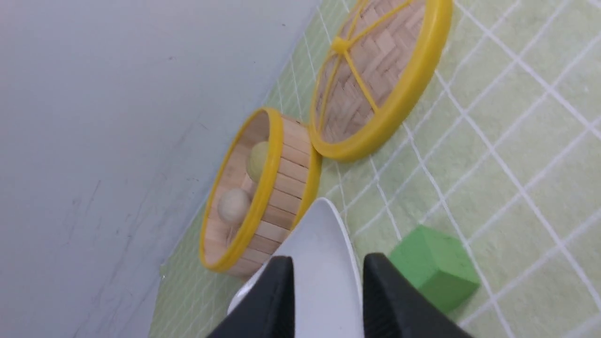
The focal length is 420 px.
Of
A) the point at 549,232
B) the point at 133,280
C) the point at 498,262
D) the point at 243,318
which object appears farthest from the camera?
the point at 133,280

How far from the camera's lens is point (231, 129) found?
91.3 centimetres

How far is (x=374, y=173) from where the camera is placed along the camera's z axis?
398 millimetres

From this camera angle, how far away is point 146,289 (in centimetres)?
117.5

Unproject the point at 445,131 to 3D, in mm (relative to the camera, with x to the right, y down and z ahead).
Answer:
(105, -35, 330)

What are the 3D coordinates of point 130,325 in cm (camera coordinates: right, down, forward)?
(-51.9, 43.2, 124.4)

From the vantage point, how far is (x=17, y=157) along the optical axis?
2.927ft

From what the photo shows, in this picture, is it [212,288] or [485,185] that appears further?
[212,288]

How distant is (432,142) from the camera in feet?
1.110

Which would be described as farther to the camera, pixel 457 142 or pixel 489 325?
pixel 457 142

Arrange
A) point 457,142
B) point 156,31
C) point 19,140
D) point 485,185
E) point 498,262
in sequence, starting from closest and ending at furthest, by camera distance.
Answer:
point 498,262, point 485,185, point 457,142, point 156,31, point 19,140

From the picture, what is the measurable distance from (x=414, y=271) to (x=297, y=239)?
0.676 ft

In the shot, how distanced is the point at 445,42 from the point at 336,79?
130mm

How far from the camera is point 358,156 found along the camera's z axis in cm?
42.5

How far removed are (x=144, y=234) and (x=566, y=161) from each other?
3.292 feet

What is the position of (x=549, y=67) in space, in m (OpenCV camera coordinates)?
(0.147, -0.067, 0.263)

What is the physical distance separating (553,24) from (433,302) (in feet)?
0.626

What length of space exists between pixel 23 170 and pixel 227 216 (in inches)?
23.70

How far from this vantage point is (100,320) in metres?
1.229

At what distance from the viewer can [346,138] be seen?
1.418 feet

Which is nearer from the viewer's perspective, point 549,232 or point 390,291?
point 390,291

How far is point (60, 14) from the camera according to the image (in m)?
0.749

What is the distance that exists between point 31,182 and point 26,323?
51.6 cm
